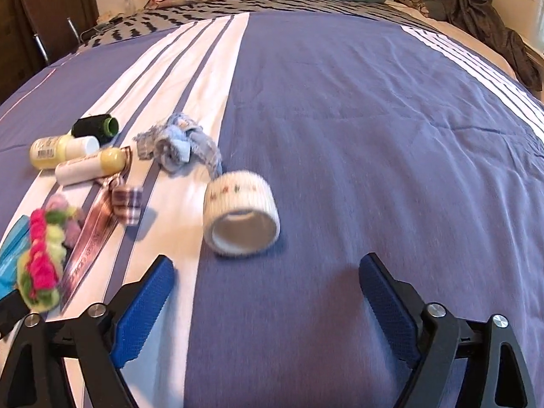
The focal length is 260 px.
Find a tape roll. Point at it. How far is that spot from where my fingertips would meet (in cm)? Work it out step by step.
Where the fingertips would meet: pixel (266, 261), depth ≈ 12.9 cm
Tape roll: pixel (242, 225), depth ≈ 12.3 cm
Ahead = object depth - fingertip depth = 12.3 - 12.9 = -0.6 cm
Right of the fingertips ≈ -1.1 cm
Down from the fingertips ≈ -2.0 cm
Distance = √(ahead² + right² + down²) = √((-0.6)² + (-1.1)² + (-2.0)²) = 2.4 cm
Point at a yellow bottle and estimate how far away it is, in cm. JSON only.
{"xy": [105, 163], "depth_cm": 16.9}
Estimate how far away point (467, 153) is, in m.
0.18
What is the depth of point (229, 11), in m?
0.72
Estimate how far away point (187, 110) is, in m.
0.23
